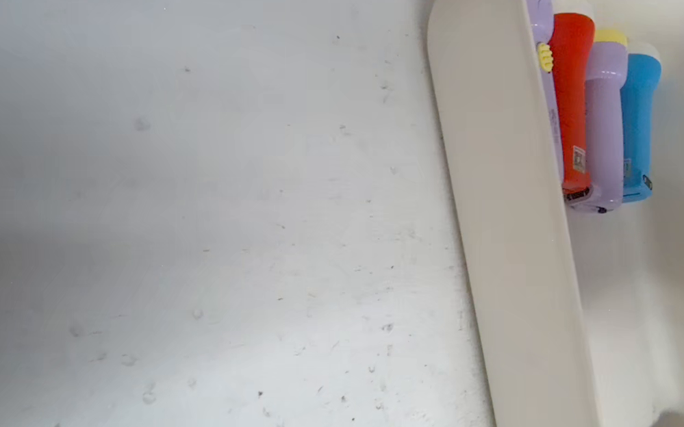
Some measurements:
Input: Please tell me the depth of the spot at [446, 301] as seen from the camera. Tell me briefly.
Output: Around 25.2 cm.
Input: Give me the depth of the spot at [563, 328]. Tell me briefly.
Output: Depth: 20.0 cm.
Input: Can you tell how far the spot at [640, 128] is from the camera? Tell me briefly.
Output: 33.7 cm from the camera.
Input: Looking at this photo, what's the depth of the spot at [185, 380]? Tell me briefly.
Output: It's roughly 17.9 cm from the lens.
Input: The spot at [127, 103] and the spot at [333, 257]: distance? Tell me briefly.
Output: Roughly 9.9 cm in a straight line.
